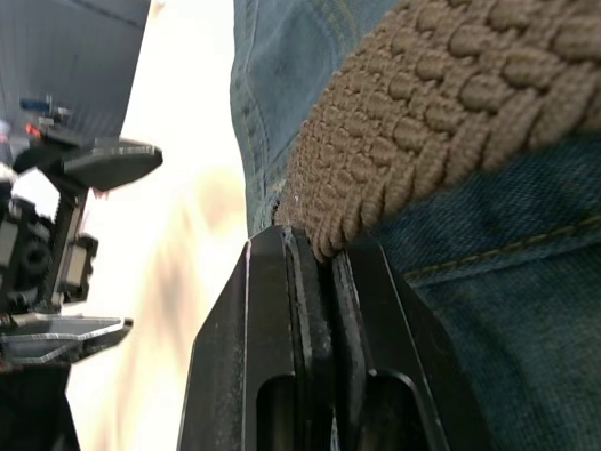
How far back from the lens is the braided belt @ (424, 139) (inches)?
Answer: Approx. 2.4 inches.
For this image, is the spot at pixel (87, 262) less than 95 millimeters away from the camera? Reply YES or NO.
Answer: NO.
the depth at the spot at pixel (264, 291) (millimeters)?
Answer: Approx. 65 millimeters.
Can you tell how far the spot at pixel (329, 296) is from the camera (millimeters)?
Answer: Approx. 67 millimeters.
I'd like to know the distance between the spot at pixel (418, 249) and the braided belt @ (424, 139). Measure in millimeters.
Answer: Approx. 55 millimeters.
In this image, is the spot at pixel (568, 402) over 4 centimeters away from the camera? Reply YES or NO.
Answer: YES.
